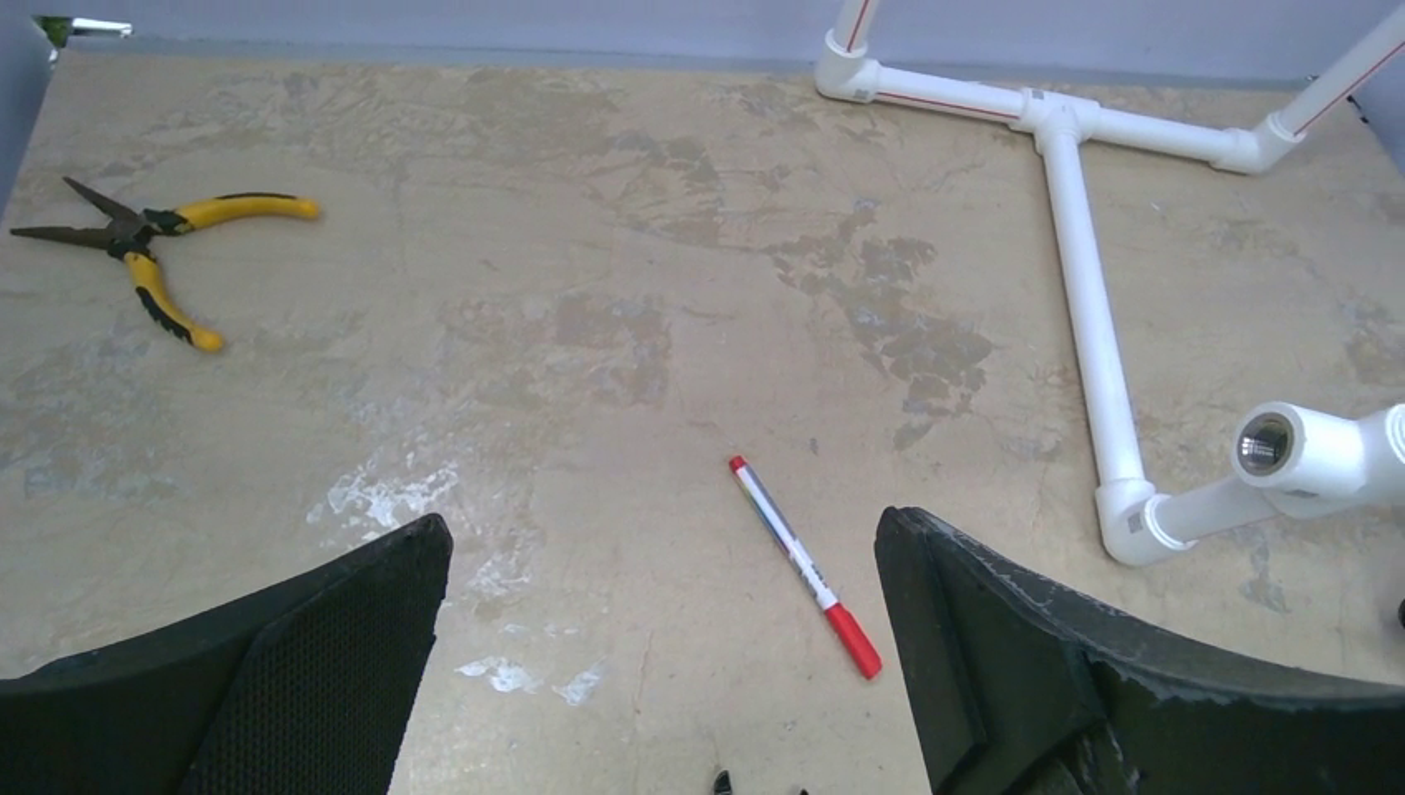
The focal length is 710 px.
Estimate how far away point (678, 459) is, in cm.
42.4
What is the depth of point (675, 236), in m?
0.496
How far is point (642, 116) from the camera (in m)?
0.541
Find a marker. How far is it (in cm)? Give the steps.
Location: (804, 568)
Opposite edges: (737, 456), (877, 675)
Apparent size = √((877 - 737)² + (675 - 456)²) = 260 px
True size ≈ 14.2 cm
Distance = focal length · true size / apparent size = 710 · 14.2 / 260 = 38.8 cm
